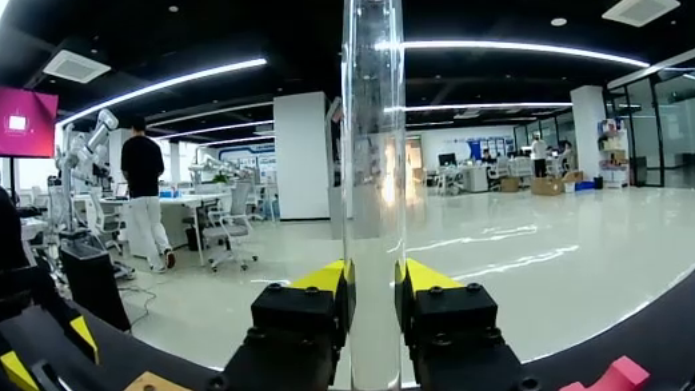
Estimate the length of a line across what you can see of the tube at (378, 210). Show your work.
True span ≈ 2.1 cm
Endpoints: (346, 210), (404, 210)
Span in the image = 404 − 346 = 58 px
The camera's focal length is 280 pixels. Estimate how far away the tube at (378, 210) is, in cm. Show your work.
Depth = focal length × true span / span in the image = 280 × 2.1 / 58 = 10.1 cm
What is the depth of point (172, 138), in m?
5.272
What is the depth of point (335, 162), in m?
5.384
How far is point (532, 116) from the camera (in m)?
5.504
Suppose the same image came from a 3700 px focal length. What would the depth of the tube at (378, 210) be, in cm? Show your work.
Depth = focal length × true span / span in the image = 3700 × 2.1 / 58 = 134.0 cm
